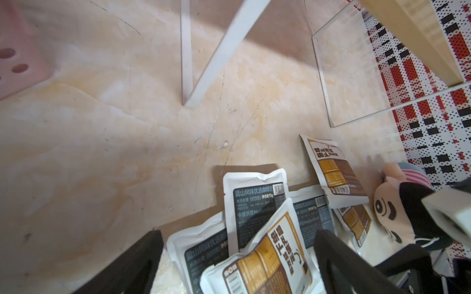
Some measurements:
In this gripper-camera shot, is the small plush doll at (392, 203) positioned more than 68 cm from the fingertips, measured point to point?

Nope.

Which side of the frame must the brown-orange pouch at (267, 254) be shifted toward so it is in line with the gripper?

left

does moving the small plush doll at (392, 203) to the brown-orange pouch at (267, 254) mean bringing it closer to the camera or farther from the camera?

closer

